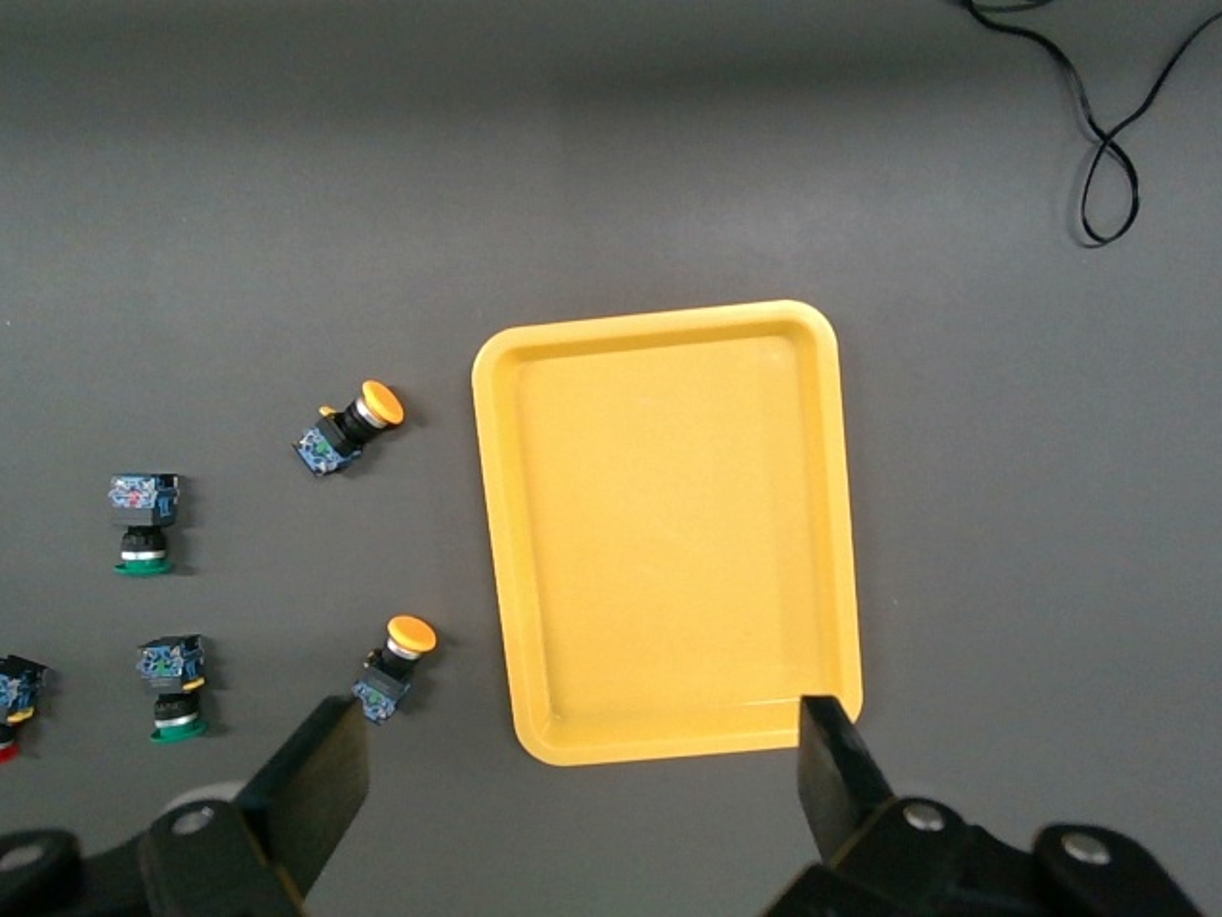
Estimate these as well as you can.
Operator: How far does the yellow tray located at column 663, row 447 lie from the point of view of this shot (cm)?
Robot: 56.8 cm
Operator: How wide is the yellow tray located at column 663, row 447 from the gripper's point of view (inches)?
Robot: 10.4 in
